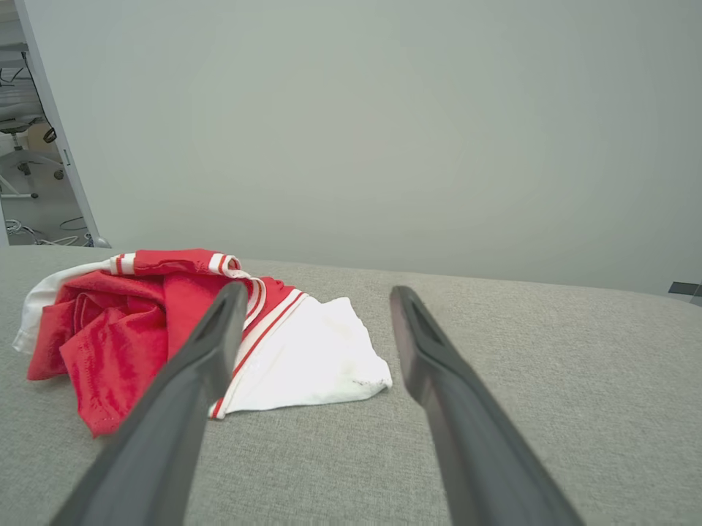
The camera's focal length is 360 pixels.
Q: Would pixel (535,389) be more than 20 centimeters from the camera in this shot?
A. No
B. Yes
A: B. Yes
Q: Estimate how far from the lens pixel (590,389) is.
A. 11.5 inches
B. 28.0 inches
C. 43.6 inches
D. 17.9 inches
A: A. 11.5 inches
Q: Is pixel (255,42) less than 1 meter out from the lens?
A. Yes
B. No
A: A. Yes
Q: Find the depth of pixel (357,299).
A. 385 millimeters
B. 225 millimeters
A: A. 385 millimeters
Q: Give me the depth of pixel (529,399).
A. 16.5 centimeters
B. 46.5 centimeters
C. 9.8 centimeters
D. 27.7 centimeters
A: D. 27.7 centimeters
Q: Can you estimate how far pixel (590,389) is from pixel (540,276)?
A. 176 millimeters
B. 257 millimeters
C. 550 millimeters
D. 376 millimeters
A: D. 376 millimeters
